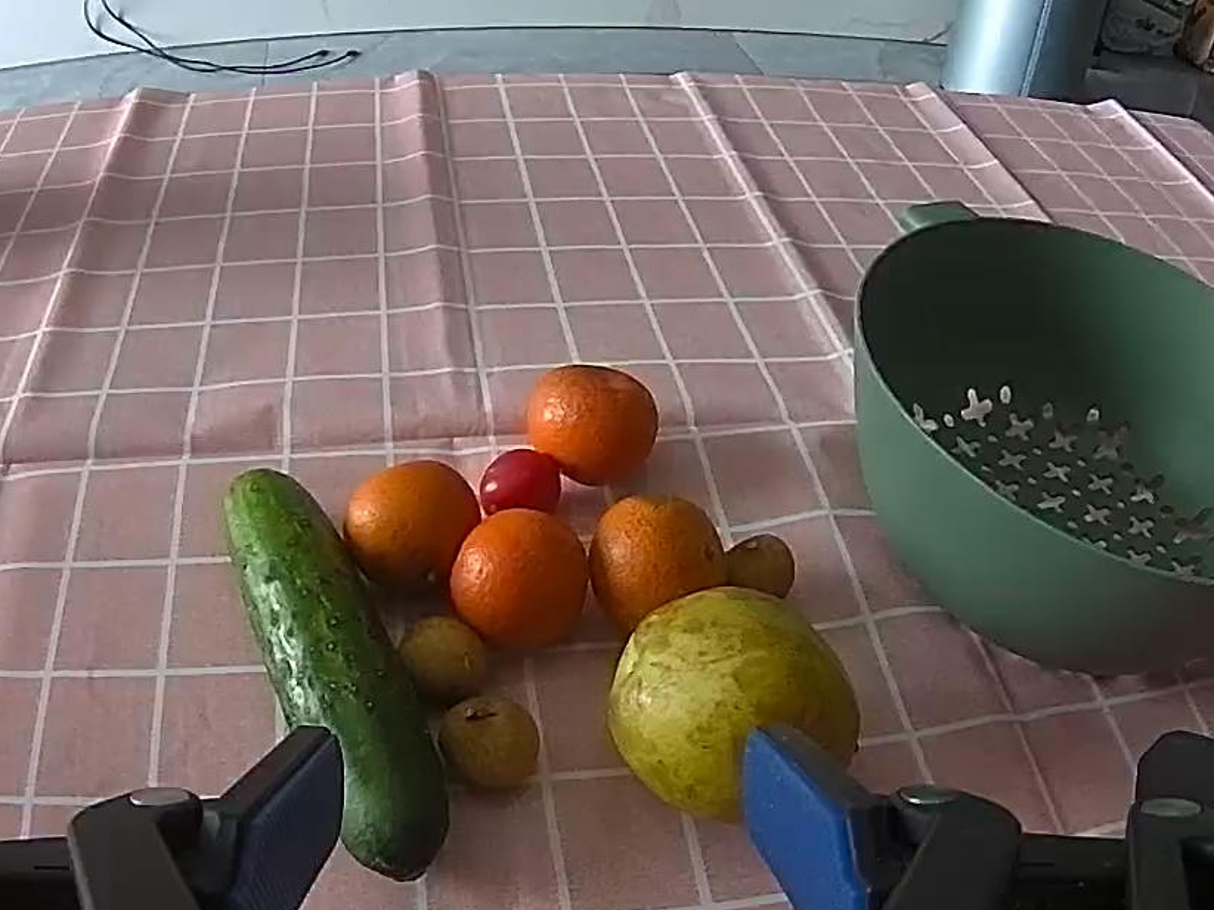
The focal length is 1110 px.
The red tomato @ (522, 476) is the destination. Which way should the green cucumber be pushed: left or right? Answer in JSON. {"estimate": "right"}
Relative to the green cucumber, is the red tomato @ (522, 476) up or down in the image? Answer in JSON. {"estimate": "up"}
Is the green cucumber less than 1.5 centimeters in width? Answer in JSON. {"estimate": false}
